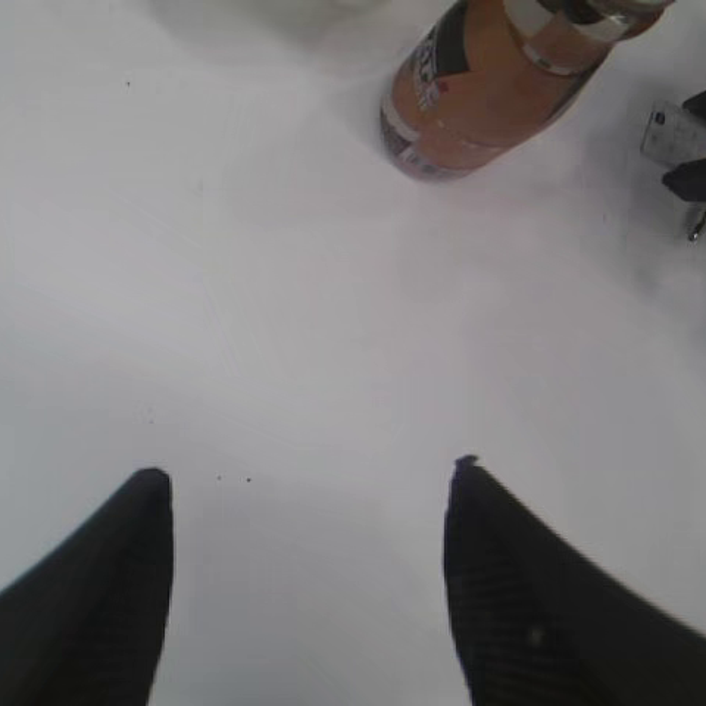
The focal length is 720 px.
Question: Should the hand be moved left or right to match up with the coffee at pixel (489, 81)?
Answer: Right.

Question: how much further forward from the fingertips to the coffee at pixel (489, 81)
Answer: 0.157 metres.

Question: Up or down from the gripper's aim in the wrist cam: how far to the coffee at pixel (489, 81)?
Answer: 0.063 metres up.

